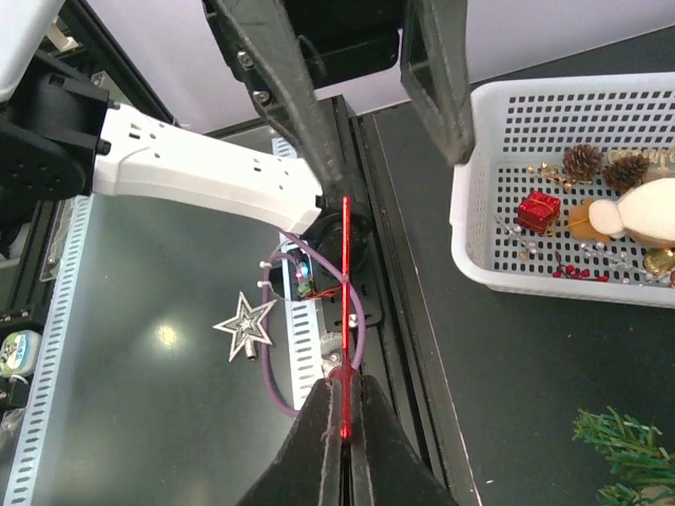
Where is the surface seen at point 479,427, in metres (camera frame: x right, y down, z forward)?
(0.148, 0.175, 0.414)

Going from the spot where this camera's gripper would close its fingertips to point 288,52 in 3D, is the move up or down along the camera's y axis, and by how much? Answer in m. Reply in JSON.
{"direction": "up", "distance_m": 0.098}

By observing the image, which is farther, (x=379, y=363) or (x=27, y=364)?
(x=27, y=364)

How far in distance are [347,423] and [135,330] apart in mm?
582

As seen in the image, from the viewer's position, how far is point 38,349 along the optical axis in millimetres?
602

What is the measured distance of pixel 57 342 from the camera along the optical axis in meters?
0.602

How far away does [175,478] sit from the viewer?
0.464 metres

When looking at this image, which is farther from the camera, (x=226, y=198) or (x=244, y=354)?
(x=244, y=354)

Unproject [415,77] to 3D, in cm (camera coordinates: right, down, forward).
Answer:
(3.4, -7.4, 17.3)

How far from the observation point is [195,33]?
59.4 centimetres

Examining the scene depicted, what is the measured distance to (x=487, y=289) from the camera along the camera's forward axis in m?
0.482

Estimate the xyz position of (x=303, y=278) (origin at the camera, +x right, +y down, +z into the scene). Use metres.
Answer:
(-0.039, 0.032, 0.541)

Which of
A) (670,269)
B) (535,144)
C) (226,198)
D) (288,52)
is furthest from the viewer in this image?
(535,144)

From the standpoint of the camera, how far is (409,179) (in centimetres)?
58.8

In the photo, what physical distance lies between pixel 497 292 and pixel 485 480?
19.7 centimetres

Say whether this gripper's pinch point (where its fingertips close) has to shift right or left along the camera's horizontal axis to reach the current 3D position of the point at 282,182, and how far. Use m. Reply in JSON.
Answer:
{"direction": "left", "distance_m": 0.050}

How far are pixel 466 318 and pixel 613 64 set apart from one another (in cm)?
45.3

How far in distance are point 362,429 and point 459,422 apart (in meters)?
0.398

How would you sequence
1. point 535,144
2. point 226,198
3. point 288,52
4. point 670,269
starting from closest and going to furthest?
point 288,52 → point 226,198 → point 670,269 → point 535,144

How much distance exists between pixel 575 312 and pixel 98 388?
59.8cm

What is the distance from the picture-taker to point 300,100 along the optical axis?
132 mm

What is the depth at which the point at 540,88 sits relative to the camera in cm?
48.3

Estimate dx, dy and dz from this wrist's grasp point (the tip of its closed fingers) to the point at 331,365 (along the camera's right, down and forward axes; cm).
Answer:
(-0.5, 9.7, 38.8)

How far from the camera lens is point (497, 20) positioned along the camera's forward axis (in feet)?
1.991

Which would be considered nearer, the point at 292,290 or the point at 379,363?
the point at 379,363

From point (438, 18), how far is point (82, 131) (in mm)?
285

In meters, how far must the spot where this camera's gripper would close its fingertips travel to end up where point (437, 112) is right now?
0.110
